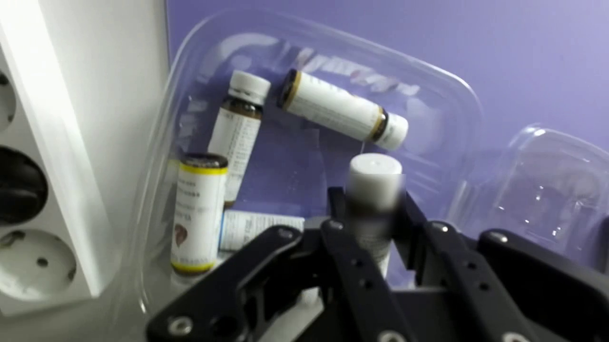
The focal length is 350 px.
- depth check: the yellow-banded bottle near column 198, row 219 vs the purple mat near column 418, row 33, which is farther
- Farther: the purple mat
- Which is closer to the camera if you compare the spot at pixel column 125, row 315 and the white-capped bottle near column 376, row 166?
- The white-capped bottle near column 376, row 166 is closest.
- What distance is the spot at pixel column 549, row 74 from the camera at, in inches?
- That's 9.5 inches.
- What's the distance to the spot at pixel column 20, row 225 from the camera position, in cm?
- Close to 16.9 centimetres.
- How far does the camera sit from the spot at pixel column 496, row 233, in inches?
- It's roughly 4.8 inches from the lens.
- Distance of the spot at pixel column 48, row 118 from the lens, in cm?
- Its depth is about 17.2 centimetres.
